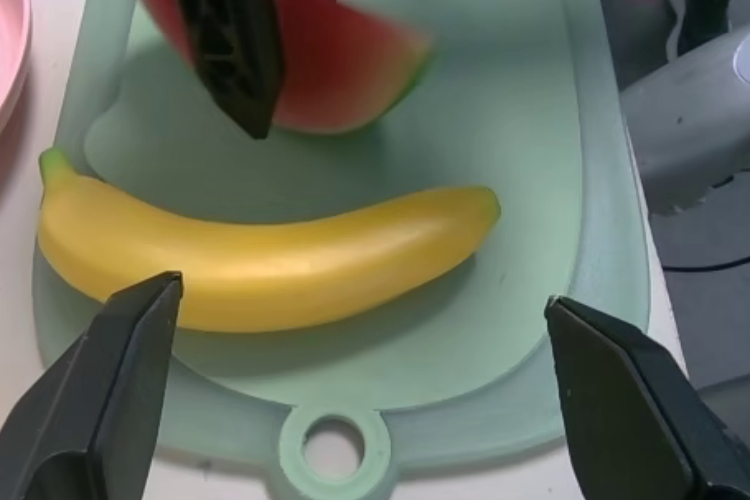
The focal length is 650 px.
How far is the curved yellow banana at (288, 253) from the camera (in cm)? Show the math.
True size ≈ 12.4 cm
Endpoints: (38, 231), (452, 268)
Apparent size = √((452 − 38)² + (268 − 231)²) = 416 px
Distance from the camera = focal length × true size / apparent size = 650 × 12.4 / 416 = 19.4 cm
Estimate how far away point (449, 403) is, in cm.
19.4
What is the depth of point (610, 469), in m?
0.10
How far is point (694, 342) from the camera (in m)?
0.97
